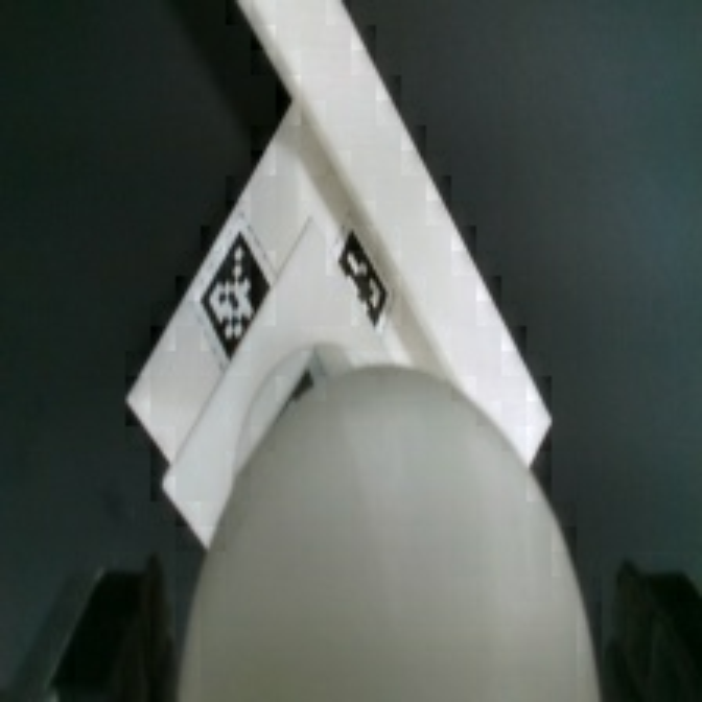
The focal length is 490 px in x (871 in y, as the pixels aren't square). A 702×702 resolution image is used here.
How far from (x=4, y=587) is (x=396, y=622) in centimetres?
17.8

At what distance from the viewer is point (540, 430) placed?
0.616 ft

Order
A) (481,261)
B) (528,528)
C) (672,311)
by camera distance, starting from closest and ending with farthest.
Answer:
(528,528)
(481,261)
(672,311)

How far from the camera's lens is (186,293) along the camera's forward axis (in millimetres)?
177

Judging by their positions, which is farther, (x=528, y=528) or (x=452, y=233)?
(x=452, y=233)

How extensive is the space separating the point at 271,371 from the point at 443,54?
10.9 centimetres

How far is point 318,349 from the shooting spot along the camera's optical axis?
13.1 cm

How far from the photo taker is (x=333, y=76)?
0.517 ft

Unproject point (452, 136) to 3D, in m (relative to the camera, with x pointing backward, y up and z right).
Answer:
(-0.199, 0.047, 0.039)

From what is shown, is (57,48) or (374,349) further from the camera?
(57,48)

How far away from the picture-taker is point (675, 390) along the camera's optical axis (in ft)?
0.759

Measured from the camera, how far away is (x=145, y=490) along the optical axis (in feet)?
0.620

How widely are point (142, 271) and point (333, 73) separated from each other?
0.082m

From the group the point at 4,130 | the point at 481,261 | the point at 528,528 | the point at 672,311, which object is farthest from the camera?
the point at 672,311

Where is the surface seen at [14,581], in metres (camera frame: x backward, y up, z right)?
(-0.183, -0.049, -0.126)

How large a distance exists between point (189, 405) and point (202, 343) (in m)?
0.014

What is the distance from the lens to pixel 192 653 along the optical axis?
74mm

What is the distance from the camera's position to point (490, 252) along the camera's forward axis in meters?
0.207

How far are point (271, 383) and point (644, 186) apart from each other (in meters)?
0.178

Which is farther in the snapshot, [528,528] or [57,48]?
[57,48]

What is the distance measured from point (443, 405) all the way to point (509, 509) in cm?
1.3

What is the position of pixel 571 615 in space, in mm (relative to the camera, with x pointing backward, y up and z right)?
(-73, -22, 32)

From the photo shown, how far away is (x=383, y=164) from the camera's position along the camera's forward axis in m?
0.163
